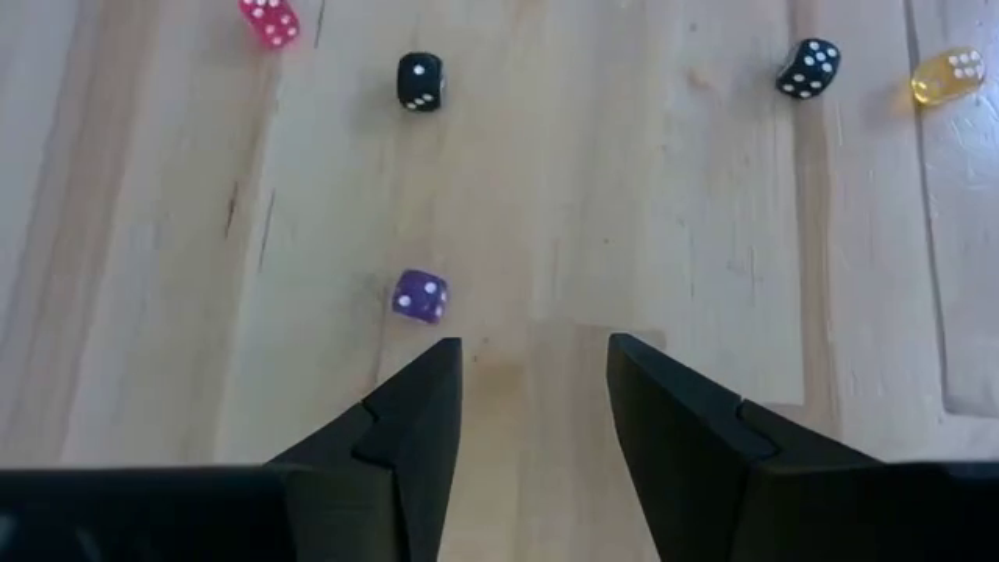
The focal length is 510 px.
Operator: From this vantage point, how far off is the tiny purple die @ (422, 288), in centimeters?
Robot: 14.7 centimeters.
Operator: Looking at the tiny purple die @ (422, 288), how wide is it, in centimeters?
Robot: 1.5 centimeters.
